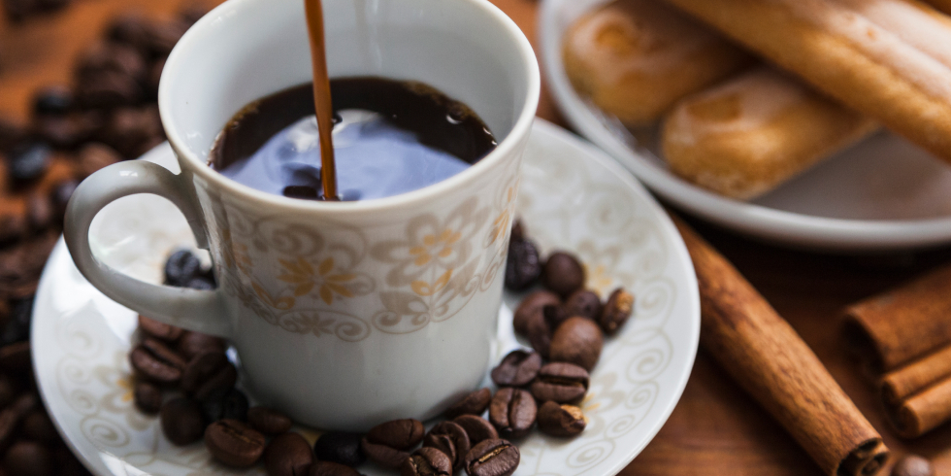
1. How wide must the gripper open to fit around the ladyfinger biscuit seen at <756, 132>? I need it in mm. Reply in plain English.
The physical width of the ladyfinger biscuit seen at <756, 132> comes out to 27 millimetres.
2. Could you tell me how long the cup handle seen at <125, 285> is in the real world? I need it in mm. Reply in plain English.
The longest visible dimension of the cup handle seen at <125, 285> is 32 millimetres.
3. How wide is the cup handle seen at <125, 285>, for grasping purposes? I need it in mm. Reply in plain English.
The physical width of the cup handle seen at <125, 285> comes out to 21 millimetres.
